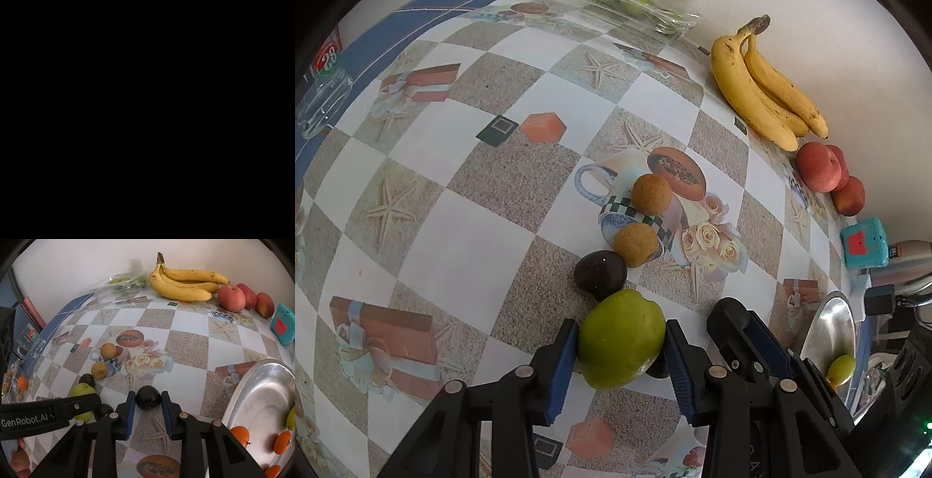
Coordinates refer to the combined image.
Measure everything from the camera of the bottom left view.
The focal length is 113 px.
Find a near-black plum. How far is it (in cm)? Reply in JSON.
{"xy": [147, 398], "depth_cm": 11.1}
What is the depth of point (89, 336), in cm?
22.3
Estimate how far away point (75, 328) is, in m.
0.256
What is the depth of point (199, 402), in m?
0.118
